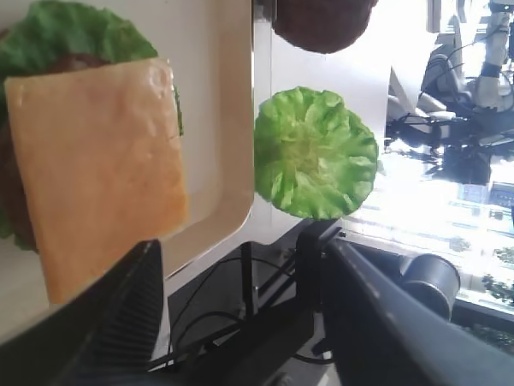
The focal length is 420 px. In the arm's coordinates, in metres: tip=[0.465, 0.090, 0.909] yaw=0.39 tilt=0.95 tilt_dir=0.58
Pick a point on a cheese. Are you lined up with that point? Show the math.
Cheese: pixel (97, 137)
Going straight down, the gripper lands at: (87, 210)
Gap right in the picture ≈ 0.008 m
Gap up in the picture ≈ 0.027 m
Picture right, in the arm's axes = (cos(yaw), sin(yaw)) = (cos(0.39), sin(0.39)) = (0.925, 0.380)
Picture up, in the arm's axes = (-sin(yaw), cos(yaw)) = (-0.380, 0.925)
Move = gap right * picture right + gap up * picture up = 0.008 * (0.925, 0.380) + 0.027 * (-0.380, 0.925) = (-0.003, 0.028) m
Goal = tip + move = (0.465, 0.090) + (-0.003, 0.028) = (0.462, 0.118) m
Distance to move = sqrt((-0.003)^2 + 0.028^2) = 0.028 m
Lined up (within 0.02 m)? 0.028 >= 0.02, so no
